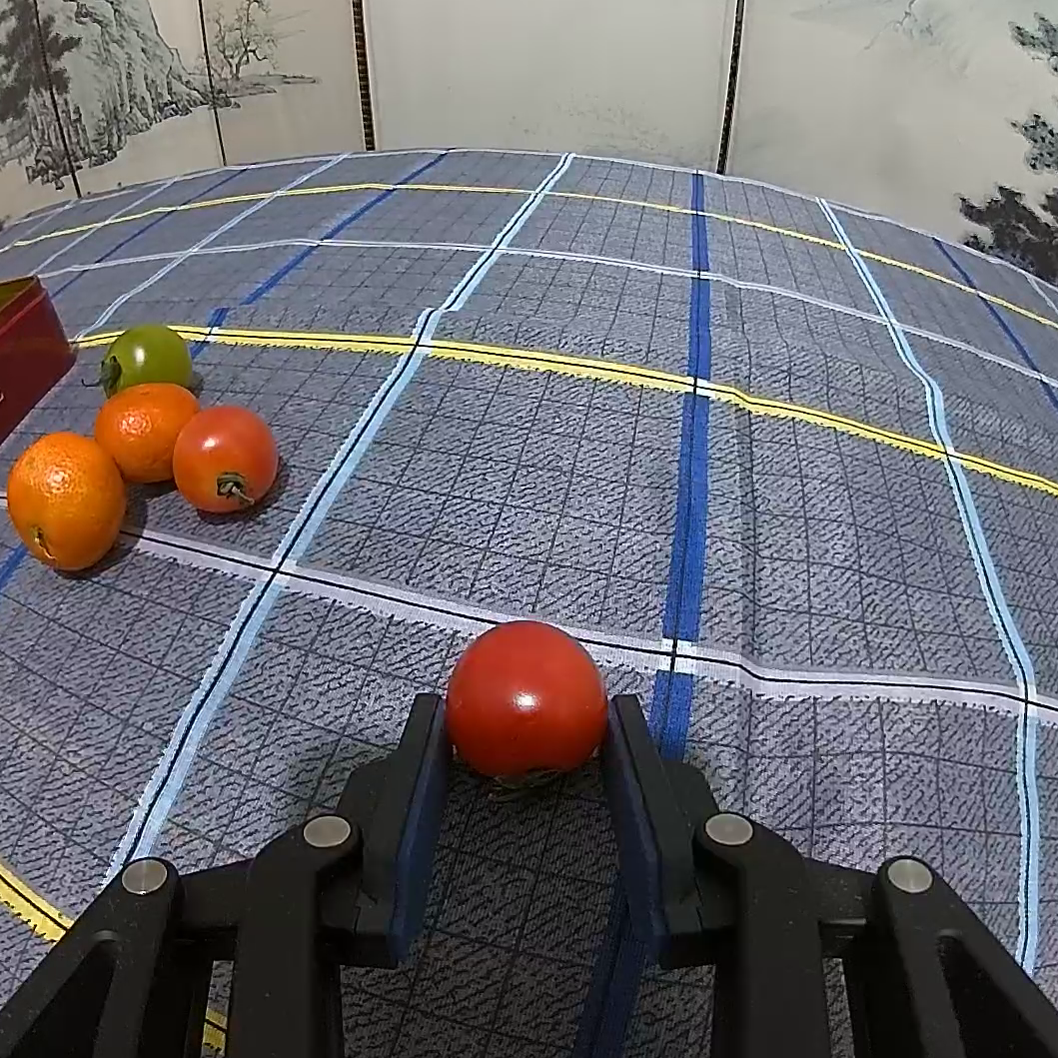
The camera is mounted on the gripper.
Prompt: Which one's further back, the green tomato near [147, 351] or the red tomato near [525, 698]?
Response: green tomato

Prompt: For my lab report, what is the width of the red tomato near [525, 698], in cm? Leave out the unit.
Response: 2.8

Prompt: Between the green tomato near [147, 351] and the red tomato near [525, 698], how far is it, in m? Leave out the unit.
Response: 0.183

